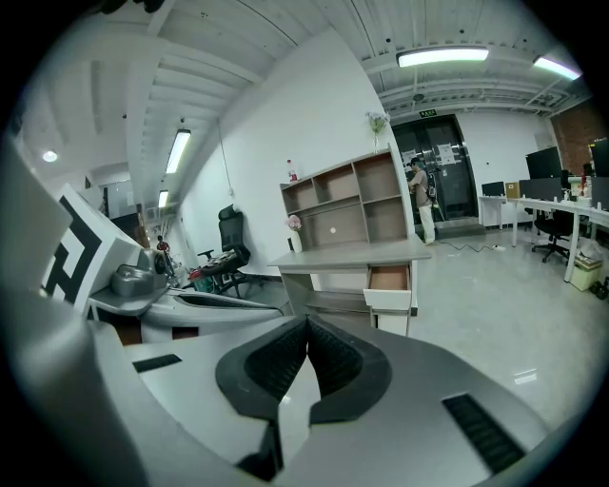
Prompt: Of the surface at 215,243 and the surface at 183,201, which lies nearer to the camera?
Response: The closer one is the surface at 215,243.

Prompt: Of the surface at 404,246 and the surface at 263,205, which lies nearer to the camera?
Response: The closer one is the surface at 404,246.

Prompt: Of the surface at 364,242 and the surface at 425,177, which lies nearer to the camera?
Response: The closer one is the surface at 364,242.

Prompt: The surface at 435,303 is how far from the surface at 263,205?
Response: Around 2.01 m, point to point.

Prompt: Is the surface at 435,303 less than 2 m out from the lens?
Response: Yes

Prompt: Roughly how far is the surface at 404,246 from the surface at 215,243 in the actual scene?
Response: Approximately 2.98 m.

